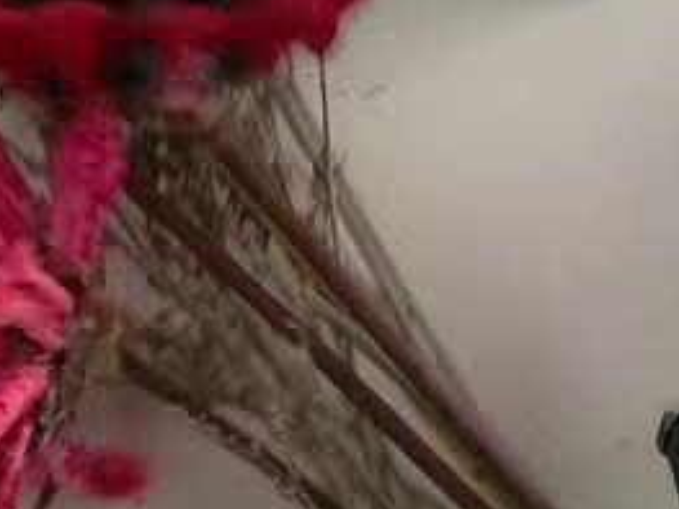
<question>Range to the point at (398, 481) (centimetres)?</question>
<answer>12.6 centimetres</answer>
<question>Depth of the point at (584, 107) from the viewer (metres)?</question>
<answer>0.146 metres</answer>
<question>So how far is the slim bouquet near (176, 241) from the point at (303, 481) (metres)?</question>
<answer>0.034 metres</answer>
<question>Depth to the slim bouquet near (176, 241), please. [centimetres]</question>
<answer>12.0 centimetres</answer>
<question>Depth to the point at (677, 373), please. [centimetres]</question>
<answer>13.3 centimetres</answer>
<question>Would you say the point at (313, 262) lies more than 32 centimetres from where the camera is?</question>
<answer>No</answer>
